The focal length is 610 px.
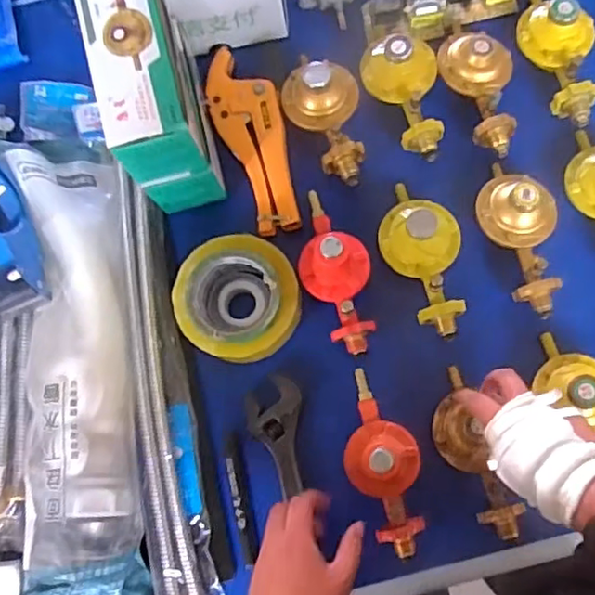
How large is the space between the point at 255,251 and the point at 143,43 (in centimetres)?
21.4

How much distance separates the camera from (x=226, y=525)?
0.614 meters

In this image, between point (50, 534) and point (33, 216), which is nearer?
point (50, 534)

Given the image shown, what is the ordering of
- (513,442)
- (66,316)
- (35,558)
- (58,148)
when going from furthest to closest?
(58,148), (66,316), (35,558), (513,442)

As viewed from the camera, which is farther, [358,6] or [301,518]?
[358,6]

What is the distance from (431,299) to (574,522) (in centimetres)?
26.2

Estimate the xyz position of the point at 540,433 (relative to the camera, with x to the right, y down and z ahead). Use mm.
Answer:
(197, 110, 478)

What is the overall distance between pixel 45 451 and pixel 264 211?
320 millimetres

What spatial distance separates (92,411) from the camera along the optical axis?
60.2 cm

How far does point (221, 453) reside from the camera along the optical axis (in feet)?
2.081

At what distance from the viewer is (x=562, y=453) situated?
1.495 feet

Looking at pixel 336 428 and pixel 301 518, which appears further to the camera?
pixel 336 428

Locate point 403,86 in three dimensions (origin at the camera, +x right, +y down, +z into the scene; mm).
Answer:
(115, -227, 662)

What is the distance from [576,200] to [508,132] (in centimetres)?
10.3

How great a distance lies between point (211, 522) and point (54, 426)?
177 mm

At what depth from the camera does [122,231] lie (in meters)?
0.686

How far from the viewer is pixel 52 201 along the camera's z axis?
0.656 meters

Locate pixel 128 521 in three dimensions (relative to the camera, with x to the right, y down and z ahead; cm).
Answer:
(-16.2, 21.6, 59.7)

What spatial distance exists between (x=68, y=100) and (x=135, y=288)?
0.253m

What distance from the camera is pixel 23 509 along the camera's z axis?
1.942 feet

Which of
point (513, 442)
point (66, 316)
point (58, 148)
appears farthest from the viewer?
point (58, 148)

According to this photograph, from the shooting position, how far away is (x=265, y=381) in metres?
0.642

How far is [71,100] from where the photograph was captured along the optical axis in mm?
752
